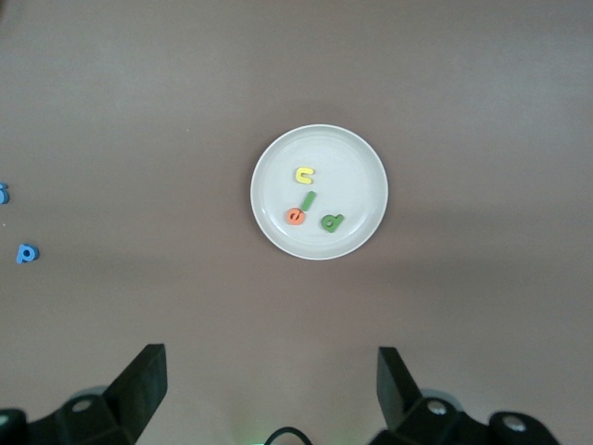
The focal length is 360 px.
[INFO] nearer of pixel <114, 329> and pixel <496, 95>: pixel <496, 95>
[INFO] pixel <447, 16> ↔ pixel <324, 19> distance: 16.7 centimetres
[INFO] depth to pixel <447, 16>: 48.1 centimetres
[INFO] greater camera distance (pixel <433, 351>, pixel <324, 19>): pixel <433, 351>
